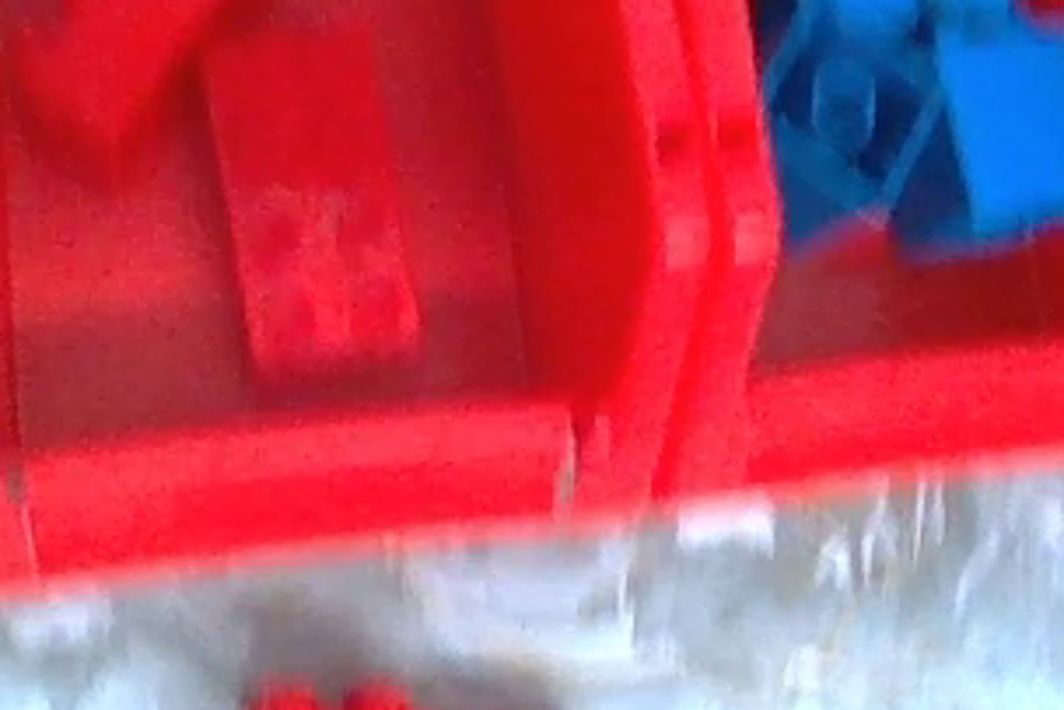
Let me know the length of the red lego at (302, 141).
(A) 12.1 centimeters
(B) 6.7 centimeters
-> (B)
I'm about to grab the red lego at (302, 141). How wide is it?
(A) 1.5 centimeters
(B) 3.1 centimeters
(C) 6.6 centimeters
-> (B)
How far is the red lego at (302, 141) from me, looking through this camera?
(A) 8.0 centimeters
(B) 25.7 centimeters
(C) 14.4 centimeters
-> (B)
